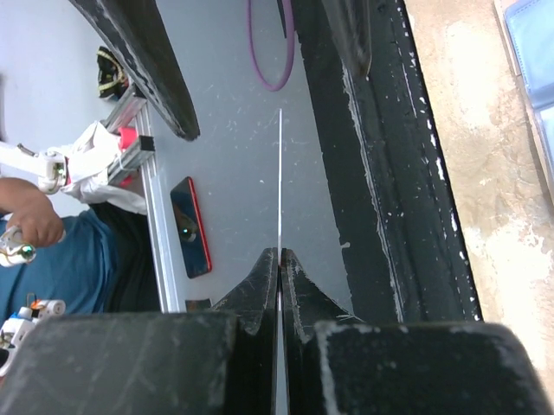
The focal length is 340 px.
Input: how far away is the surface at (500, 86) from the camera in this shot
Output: Roughly 23.2 centimetres.
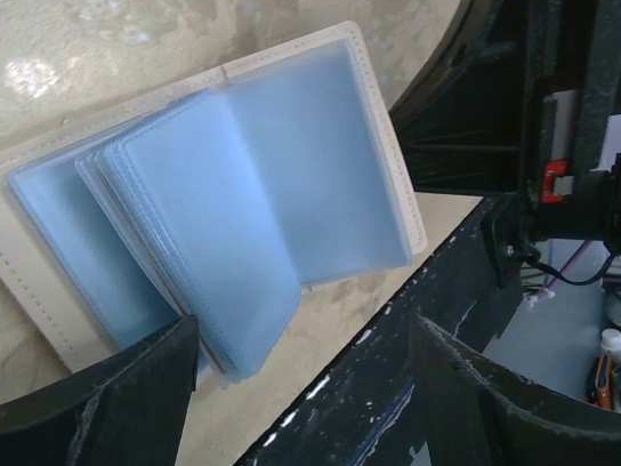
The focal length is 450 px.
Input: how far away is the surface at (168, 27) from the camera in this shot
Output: Roughly 16.6 centimetres.
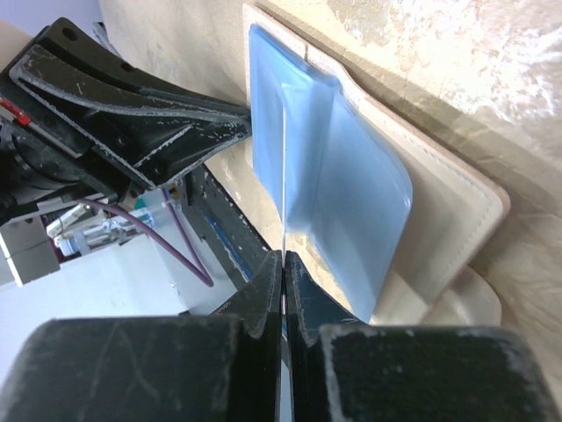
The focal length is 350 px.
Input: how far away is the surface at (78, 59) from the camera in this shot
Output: Roughly 18.7 centimetres.
